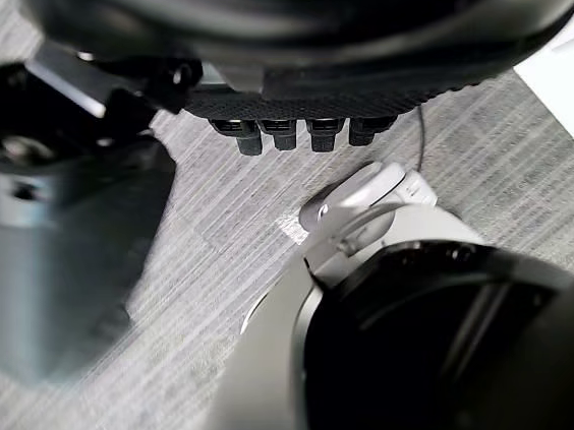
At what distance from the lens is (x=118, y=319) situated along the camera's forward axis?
0.09 metres

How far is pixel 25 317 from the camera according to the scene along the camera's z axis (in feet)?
0.25

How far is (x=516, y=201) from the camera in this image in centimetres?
61.7

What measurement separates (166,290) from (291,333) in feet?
2.45

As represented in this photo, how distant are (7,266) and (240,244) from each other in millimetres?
631

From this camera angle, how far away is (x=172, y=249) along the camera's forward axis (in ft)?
2.35

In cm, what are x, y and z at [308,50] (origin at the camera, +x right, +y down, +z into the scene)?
(0.3, -2.6, 4.8)

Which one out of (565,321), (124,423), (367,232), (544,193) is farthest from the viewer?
(124,423)

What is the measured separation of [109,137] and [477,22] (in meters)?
0.07

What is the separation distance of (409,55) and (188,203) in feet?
2.23

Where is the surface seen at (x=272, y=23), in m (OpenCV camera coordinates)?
(-0.002, -0.027, 0.043)

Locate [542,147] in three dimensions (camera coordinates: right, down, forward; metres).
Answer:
(0.506, -0.133, 0.594)

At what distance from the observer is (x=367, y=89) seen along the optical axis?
60mm

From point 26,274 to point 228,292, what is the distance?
68.0cm

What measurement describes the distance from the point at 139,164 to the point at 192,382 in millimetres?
867

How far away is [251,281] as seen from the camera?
0.71 meters

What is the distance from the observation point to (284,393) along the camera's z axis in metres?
0.05

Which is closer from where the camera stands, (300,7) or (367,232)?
(300,7)

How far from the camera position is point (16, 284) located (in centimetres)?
7.0

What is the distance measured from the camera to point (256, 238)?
68.7 cm

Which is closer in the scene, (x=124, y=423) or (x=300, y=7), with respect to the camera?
(x=300, y=7)

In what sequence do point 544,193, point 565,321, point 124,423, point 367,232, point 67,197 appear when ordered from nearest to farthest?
point 565,321 < point 67,197 < point 367,232 < point 544,193 < point 124,423

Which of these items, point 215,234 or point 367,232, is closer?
point 367,232
